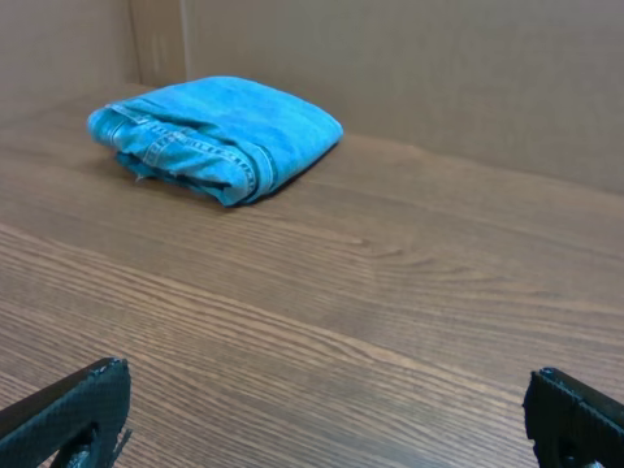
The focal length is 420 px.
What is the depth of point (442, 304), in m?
0.351
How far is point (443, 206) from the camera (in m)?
0.483
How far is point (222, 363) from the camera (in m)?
0.282
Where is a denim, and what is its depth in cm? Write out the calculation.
Pixel: (216, 134)
Edges: (116, 102), (307, 166)
Size in pixels = sqrt((307 - 116)**2 + (166 - 102)**2) = 201 px
Real size ~ 21.2 cm
Distance = focal length * real size / size in pixels = 420 * 21.2 / 201 = 44.3 cm
